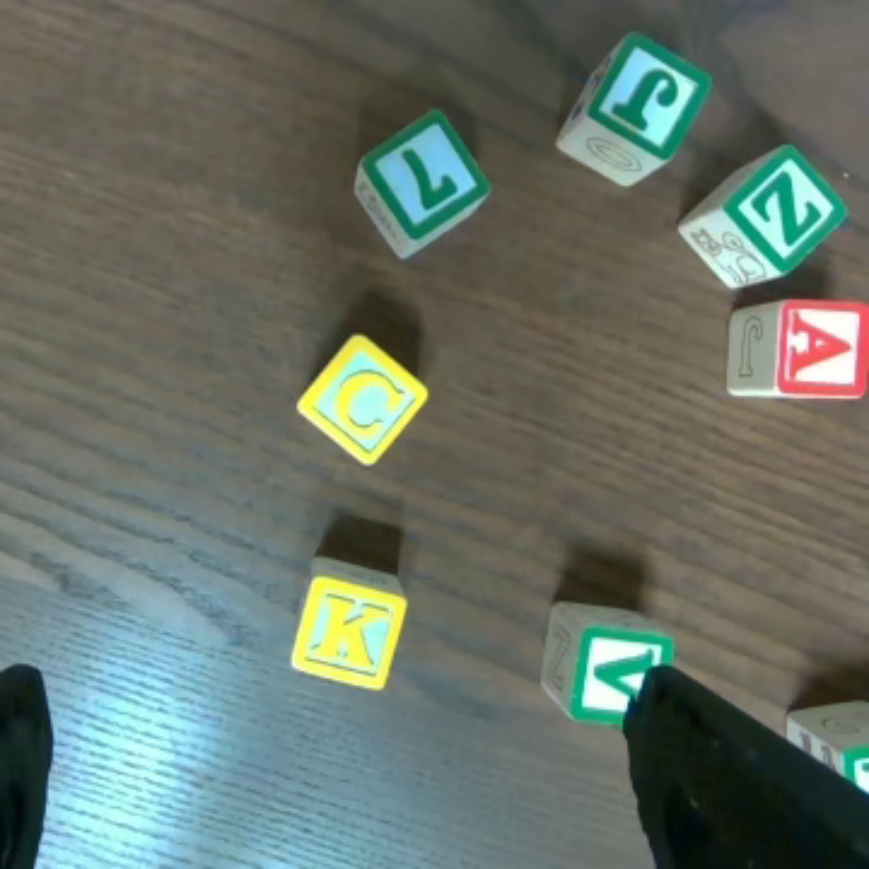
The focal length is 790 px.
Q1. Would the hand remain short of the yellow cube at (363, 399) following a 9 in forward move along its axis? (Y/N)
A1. N.

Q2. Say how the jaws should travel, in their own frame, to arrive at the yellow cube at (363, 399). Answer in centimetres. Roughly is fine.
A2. Right 1 cm, down 2 cm, forward 15 cm.

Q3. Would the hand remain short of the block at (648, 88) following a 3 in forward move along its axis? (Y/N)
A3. Y.

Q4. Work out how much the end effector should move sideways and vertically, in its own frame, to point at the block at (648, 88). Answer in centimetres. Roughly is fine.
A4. Right 10 cm, up 6 cm.

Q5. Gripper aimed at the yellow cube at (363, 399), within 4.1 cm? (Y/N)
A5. Y.

